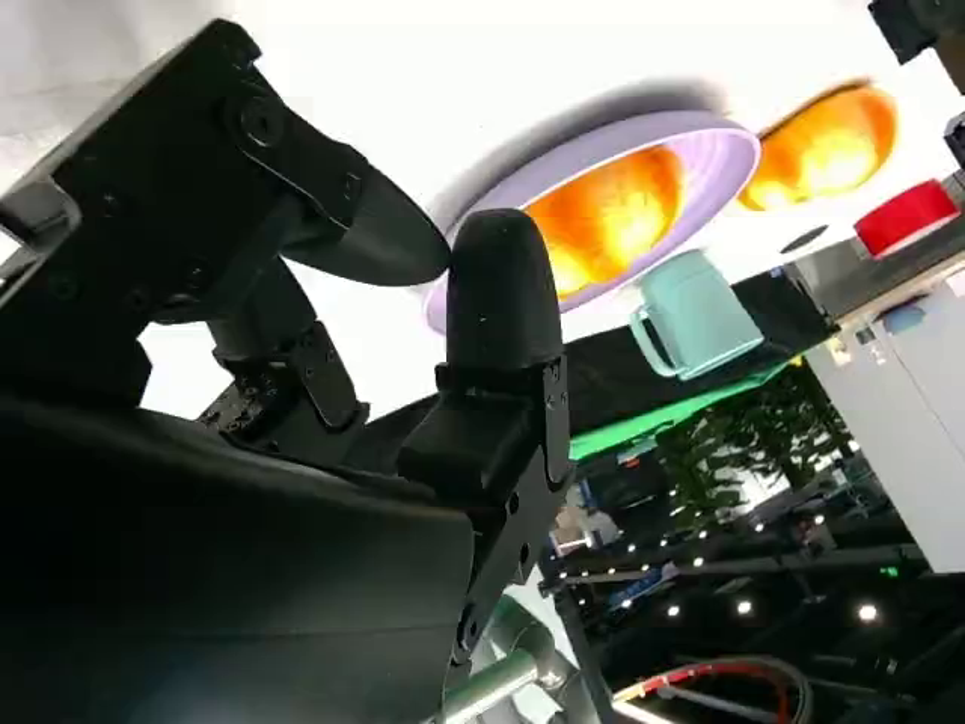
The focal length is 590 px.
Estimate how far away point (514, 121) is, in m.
0.23
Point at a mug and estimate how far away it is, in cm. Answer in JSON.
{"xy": [704, 328], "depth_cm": 49.0}
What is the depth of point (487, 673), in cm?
125.4
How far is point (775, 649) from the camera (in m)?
3.55
